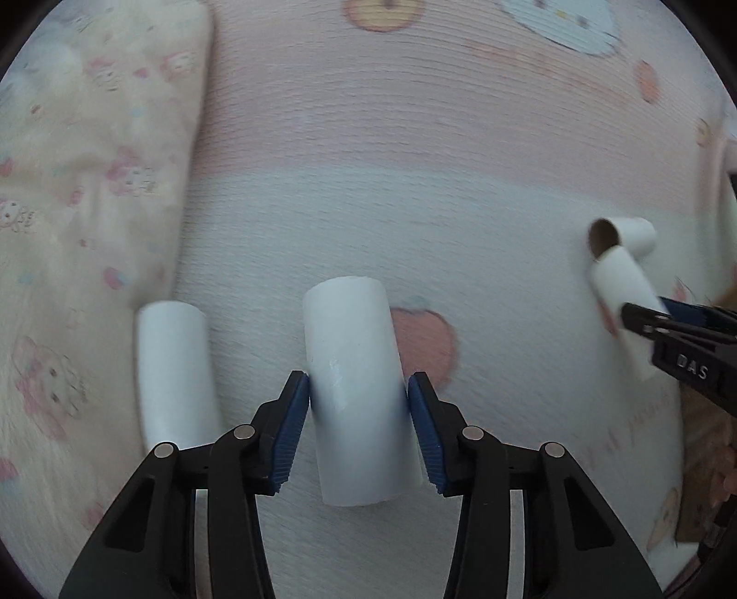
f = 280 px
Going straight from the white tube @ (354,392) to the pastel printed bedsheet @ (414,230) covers 121 millimetres.
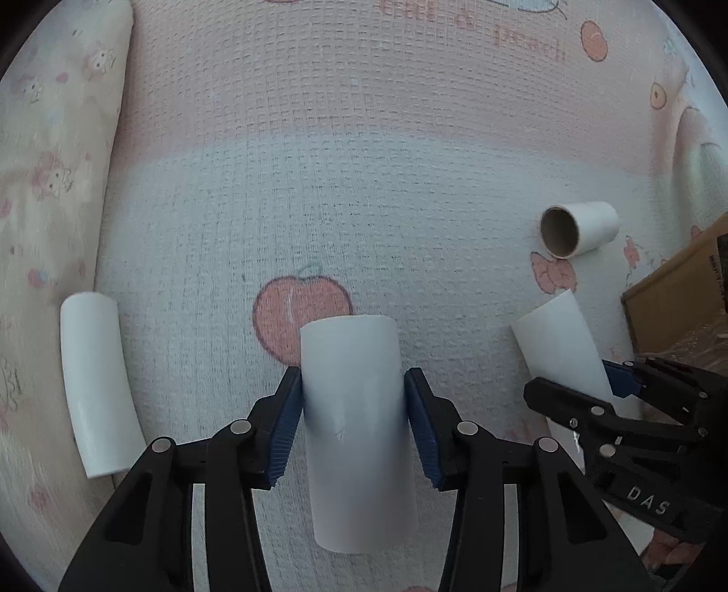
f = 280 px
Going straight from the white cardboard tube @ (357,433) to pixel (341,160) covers 184 millimetres.
